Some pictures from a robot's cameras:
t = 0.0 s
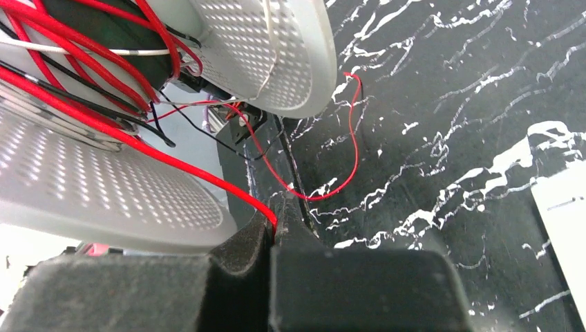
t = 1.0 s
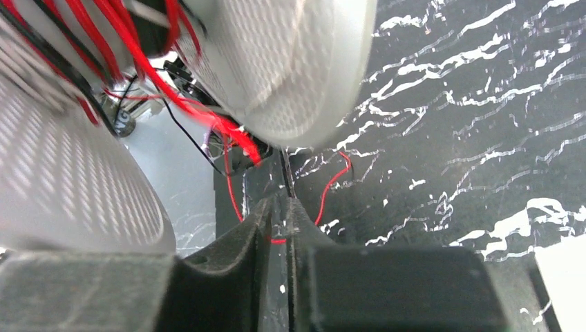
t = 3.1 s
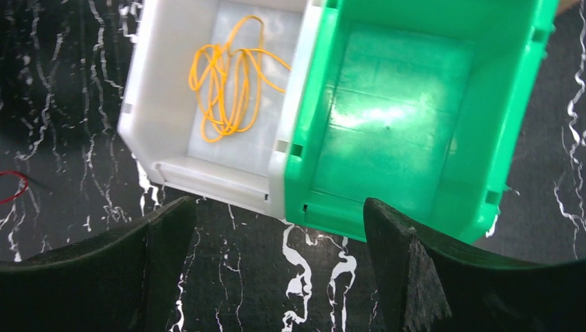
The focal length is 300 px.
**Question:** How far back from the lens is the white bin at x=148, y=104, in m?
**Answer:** 0.213

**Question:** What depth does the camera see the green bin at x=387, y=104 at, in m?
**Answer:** 0.245

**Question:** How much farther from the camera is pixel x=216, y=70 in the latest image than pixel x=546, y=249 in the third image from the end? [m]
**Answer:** 0.082

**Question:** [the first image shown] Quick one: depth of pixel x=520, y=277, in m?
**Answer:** 0.192

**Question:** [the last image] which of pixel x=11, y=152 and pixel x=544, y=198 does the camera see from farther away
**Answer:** pixel x=11, y=152

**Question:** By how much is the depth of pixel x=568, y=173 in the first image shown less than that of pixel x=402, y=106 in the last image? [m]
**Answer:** 0.091

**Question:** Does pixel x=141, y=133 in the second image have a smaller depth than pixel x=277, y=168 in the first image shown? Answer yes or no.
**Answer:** No

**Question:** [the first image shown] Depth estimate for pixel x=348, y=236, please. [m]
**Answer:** 0.285

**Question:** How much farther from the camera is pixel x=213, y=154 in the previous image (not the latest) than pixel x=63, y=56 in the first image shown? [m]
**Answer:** 0.369

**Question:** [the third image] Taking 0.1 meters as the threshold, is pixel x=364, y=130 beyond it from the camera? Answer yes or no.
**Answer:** Yes

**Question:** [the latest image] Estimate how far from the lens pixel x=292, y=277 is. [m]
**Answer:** 0.267

